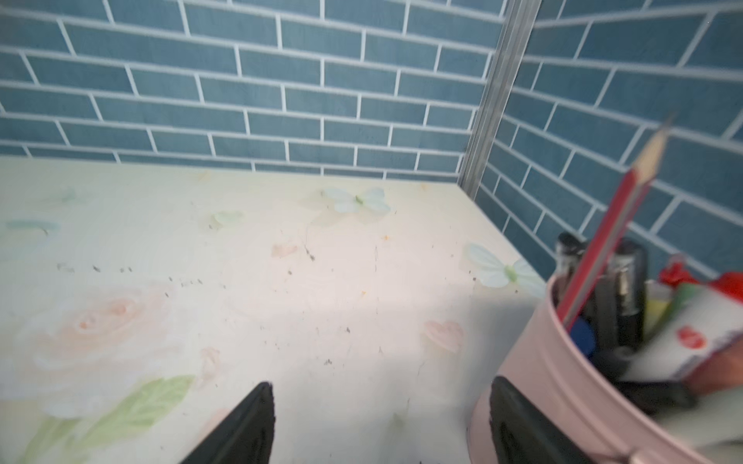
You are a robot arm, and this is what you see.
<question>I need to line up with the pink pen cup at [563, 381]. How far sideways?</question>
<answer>7.5 centimetres right</answer>
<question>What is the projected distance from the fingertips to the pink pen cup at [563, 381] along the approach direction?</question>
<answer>0.8 centimetres</answer>
